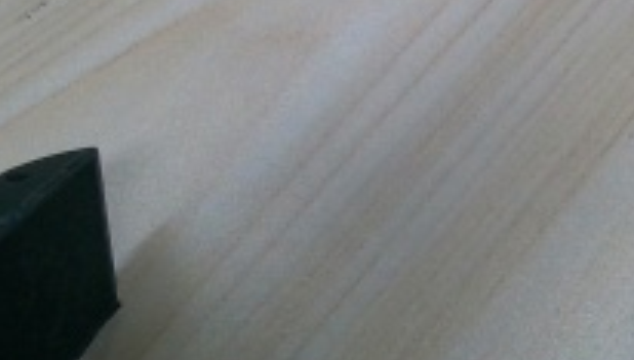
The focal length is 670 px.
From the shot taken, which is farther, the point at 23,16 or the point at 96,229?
the point at 23,16

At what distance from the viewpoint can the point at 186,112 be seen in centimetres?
11.5

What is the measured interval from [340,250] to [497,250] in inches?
0.94

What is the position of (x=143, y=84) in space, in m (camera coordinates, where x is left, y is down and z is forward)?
(0.030, -0.017, 0.117)

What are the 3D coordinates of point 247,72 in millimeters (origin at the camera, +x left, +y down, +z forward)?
(12, -19, 117)

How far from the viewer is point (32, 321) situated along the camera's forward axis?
0.239 ft

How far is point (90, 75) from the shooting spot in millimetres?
119

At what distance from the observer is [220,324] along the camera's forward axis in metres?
0.101

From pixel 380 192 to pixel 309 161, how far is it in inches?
0.50

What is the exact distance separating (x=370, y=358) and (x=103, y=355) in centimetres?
3.8

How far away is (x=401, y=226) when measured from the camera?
104mm

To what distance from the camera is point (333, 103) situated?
0.371ft

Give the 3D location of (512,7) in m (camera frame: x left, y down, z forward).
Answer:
(-0.036, -0.032, 0.118)

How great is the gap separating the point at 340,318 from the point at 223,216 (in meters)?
0.024

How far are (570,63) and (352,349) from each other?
61 millimetres

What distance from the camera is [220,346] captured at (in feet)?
0.327

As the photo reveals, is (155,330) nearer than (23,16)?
Yes

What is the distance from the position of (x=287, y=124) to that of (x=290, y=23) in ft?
0.067

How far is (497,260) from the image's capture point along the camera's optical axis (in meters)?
0.101

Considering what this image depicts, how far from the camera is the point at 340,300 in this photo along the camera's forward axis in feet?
0.330

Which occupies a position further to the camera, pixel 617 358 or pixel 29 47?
pixel 29 47
